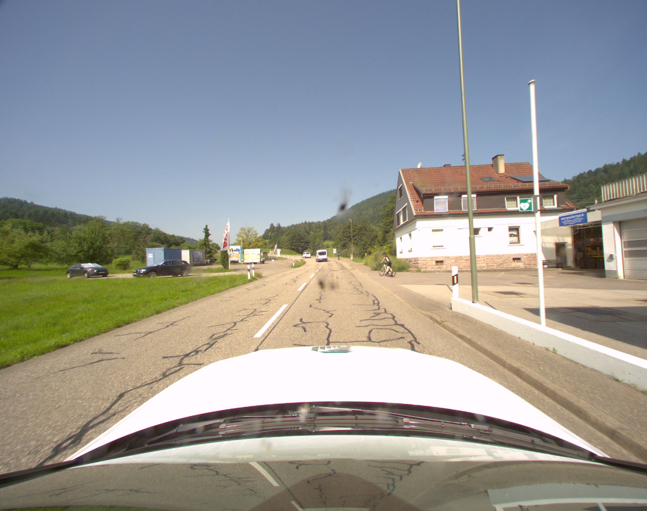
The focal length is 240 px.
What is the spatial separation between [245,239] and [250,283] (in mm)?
62241

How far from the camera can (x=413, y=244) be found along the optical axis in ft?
74.9

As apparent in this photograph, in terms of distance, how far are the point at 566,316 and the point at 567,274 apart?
14.0m

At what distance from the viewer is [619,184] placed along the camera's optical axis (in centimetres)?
1251

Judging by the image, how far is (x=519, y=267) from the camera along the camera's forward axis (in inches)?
815

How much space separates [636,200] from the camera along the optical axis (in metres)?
11.9

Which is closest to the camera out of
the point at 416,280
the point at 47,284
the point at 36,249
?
the point at 416,280

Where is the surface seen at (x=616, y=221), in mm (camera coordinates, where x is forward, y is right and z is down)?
(12841, 15300, -1711)

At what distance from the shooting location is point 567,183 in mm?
20471

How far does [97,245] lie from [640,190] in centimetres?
6369

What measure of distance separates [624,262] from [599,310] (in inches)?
435

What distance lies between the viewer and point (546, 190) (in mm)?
20707

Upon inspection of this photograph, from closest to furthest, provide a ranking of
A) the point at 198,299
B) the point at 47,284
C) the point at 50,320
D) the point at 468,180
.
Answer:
the point at 468,180 → the point at 50,320 → the point at 198,299 → the point at 47,284

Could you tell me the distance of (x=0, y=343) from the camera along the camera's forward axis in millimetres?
5606

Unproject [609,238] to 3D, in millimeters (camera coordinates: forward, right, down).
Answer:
(13099, 15212, -823)

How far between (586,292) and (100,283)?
27.2 meters

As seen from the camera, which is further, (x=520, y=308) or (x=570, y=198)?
(x=570, y=198)

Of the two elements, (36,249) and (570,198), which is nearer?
(570,198)

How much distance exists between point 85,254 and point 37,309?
45163 millimetres

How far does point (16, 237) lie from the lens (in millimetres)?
31560

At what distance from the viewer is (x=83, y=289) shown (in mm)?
14002

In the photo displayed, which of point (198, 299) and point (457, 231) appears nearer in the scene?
point (198, 299)

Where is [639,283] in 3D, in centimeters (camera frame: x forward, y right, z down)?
(1055, 1359, 126)
